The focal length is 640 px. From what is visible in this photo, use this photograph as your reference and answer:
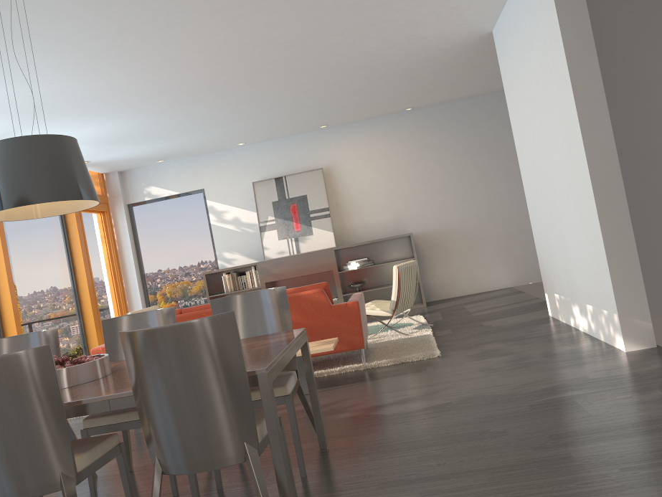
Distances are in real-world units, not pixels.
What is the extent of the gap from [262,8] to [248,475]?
11.6ft

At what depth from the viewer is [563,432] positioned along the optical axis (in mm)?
3258

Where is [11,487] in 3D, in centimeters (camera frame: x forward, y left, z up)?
(250, 126, -94)

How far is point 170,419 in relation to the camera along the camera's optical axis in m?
2.41

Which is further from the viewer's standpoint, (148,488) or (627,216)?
(627,216)

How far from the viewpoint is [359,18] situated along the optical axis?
573 centimetres

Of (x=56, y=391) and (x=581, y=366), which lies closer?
(x=56, y=391)

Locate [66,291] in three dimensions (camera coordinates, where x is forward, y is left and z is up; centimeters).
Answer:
(926, 388, -63)

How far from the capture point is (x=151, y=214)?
433 inches

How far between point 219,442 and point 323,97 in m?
6.60

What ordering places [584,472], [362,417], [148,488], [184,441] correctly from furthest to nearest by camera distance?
[362,417], [148,488], [584,472], [184,441]

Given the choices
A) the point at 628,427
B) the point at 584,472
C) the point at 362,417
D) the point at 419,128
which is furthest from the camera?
the point at 419,128

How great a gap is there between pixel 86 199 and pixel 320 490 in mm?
1833

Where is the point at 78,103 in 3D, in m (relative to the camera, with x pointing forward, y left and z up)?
(6.63, 2.67, 1.53)

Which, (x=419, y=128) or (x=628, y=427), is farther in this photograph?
(x=419, y=128)

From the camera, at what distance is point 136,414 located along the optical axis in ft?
11.2

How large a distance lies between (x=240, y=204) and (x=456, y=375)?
657 cm

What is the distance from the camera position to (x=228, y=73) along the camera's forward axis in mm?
6601

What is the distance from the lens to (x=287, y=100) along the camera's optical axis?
8188mm

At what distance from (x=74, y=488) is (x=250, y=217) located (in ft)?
27.4

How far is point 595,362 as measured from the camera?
179 inches

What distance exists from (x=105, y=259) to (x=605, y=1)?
8.23 meters

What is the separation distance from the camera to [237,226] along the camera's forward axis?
10.8 metres
